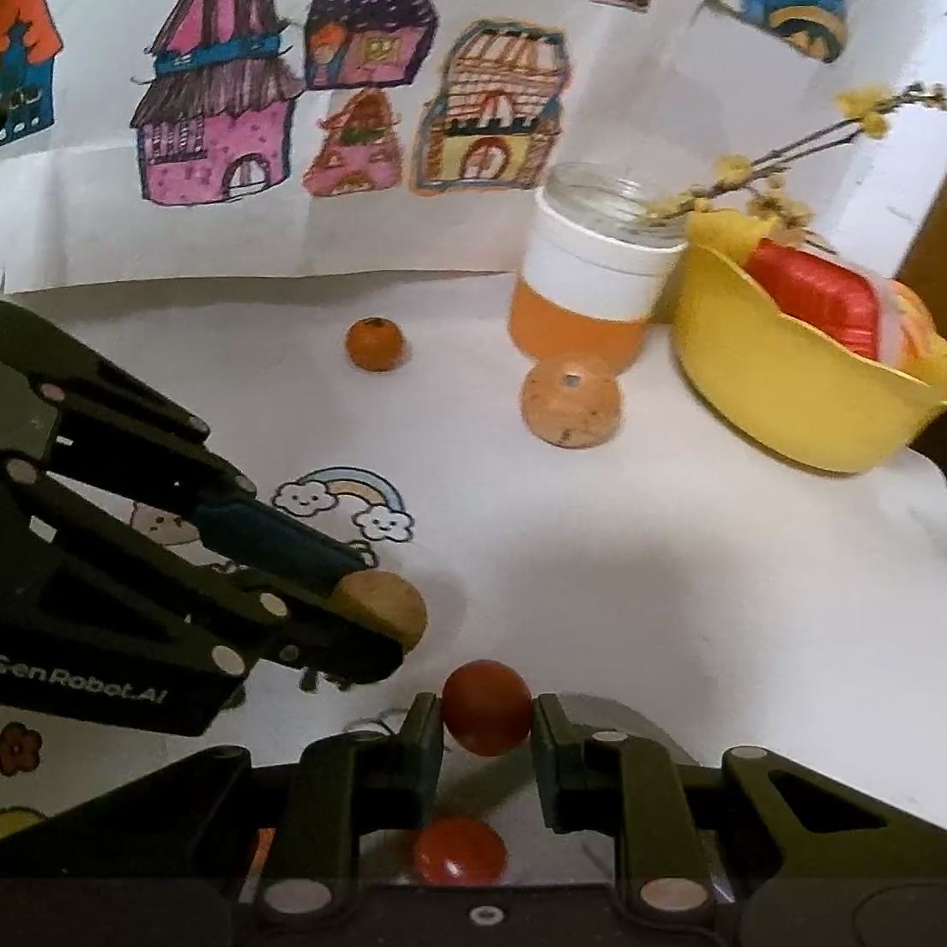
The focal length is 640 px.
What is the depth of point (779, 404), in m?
0.31
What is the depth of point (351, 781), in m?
0.08
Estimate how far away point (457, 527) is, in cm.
25.9
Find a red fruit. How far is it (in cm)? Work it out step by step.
Pixel: (485, 708)
Endpoints: (487, 660), (487, 756)
Size in pixels = 756 - 660 = 96 px
Real size ≈ 2.3 cm
Depth = focal length · real size / size in pixels = 640 · 2.3 / 96 = 15.3 cm
